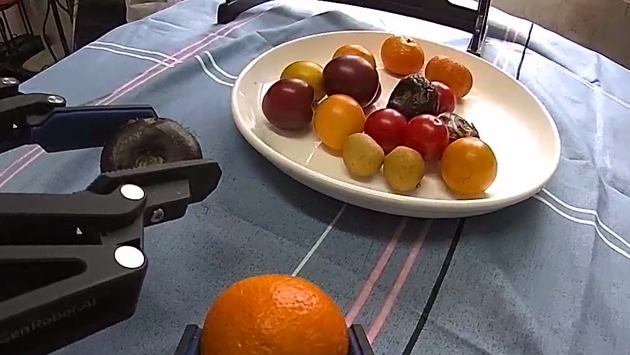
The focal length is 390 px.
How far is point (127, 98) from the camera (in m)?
0.352
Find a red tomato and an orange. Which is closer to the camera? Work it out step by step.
Red tomato: at (427, 135), depth ≈ 22.9 cm
Orange: at (274, 335), depth ≈ 10.2 cm
Compare the depths: 10.2 < 22.9
Closer to the camera: orange
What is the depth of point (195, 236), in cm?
23.2
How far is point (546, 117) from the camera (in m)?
0.252
